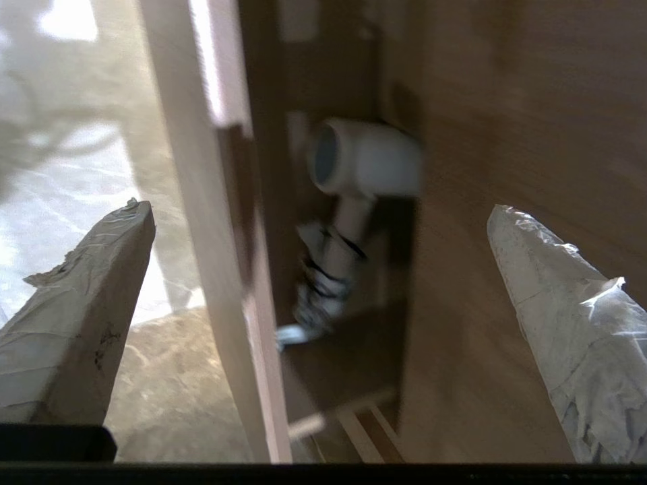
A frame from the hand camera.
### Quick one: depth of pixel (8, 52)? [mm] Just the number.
448

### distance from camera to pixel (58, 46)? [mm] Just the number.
466

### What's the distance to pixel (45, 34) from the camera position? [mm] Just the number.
456

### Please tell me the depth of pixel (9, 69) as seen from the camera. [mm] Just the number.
455

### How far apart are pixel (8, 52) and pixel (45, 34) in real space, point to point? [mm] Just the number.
45

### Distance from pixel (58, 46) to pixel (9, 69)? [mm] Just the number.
60

